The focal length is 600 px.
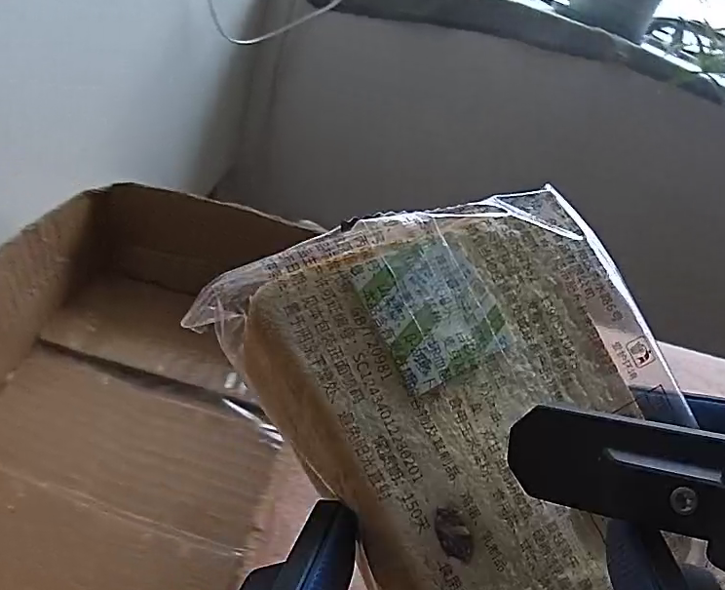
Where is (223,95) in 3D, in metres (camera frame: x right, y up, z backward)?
(-0.178, 0.246, -0.703)

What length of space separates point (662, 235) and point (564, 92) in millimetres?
275

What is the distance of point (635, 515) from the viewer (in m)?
0.085

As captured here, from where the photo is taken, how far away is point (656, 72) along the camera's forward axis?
70.9 centimetres

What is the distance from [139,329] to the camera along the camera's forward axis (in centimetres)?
32.4

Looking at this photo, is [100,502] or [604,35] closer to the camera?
[100,502]

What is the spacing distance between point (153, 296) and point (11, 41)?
17.7 cm

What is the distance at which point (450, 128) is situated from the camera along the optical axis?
79.2 cm

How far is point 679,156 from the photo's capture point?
763 millimetres

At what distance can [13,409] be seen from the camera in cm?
25.8

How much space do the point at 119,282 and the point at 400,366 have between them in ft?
0.955

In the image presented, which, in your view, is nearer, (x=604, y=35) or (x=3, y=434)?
(x=3, y=434)

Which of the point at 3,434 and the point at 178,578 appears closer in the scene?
the point at 178,578

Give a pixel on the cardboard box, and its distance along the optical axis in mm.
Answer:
(35, 451), 242 mm

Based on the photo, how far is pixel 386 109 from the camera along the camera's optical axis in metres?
0.791

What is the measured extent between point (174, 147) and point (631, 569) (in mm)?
606

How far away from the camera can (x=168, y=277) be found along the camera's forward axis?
35.9 cm

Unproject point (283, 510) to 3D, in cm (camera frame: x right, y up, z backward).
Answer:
(-3.7, -9.2, -25.0)
